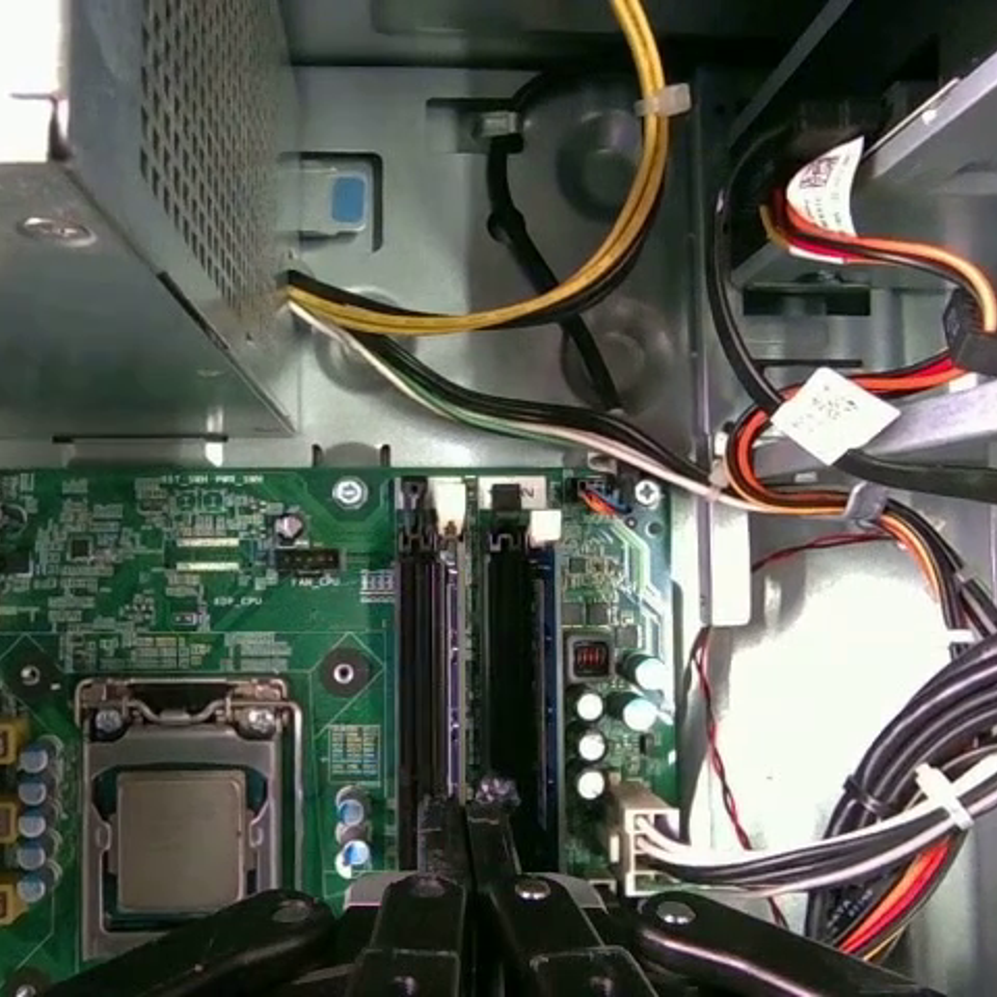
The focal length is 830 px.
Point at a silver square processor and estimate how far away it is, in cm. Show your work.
Pixel: (177, 819)
Endpoints: (179, 771), (179, 912)
Size in the image = 912 − 771 = 141 px
True size ≈ 3.2 cm
Depth = focal length × true size ÷ size in the image = 830 × 3.2 ÷ 141 = 18.8 cm
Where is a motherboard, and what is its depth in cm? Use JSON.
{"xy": [75, 711], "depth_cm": 19.3}
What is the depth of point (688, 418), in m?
0.213
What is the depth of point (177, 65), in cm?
9.3
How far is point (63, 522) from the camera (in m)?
0.199
